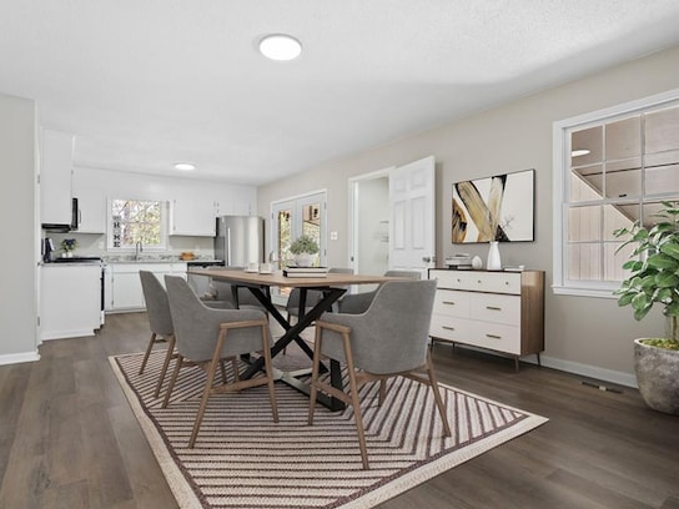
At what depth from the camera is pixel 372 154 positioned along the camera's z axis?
540cm

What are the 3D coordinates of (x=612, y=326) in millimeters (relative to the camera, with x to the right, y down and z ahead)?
(2115, 560, 3119)

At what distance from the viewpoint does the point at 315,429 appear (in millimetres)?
2123

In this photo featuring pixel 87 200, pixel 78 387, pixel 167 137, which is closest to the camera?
pixel 78 387

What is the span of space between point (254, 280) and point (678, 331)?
2.84 meters

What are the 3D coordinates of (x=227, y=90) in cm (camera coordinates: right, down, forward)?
(-100, -146, 338)

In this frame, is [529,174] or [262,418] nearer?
[262,418]

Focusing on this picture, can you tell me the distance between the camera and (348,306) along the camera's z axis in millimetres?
2893

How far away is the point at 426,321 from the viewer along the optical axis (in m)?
1.95

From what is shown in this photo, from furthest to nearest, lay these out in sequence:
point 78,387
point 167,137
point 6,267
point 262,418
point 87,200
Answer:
1. point 87,200
2. point 167,137
3. point 6,267
4. point 78,387
5. point 262,418

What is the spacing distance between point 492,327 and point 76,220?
5.76 metres

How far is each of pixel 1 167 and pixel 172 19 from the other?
239cm

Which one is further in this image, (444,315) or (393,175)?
(393,175)

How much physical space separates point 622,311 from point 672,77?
66.9 inches

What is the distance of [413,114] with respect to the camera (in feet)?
13.4

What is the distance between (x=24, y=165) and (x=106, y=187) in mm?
3198

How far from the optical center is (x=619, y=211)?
3244mm

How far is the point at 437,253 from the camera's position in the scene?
4.41 meters

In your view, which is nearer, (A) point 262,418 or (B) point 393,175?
(A) point 262,418

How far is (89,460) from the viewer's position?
174 centimetres

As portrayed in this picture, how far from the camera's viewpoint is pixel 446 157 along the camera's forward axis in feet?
14.4

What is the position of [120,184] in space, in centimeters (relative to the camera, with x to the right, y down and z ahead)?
(-384, -123, 657)

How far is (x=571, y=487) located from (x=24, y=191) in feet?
15.0
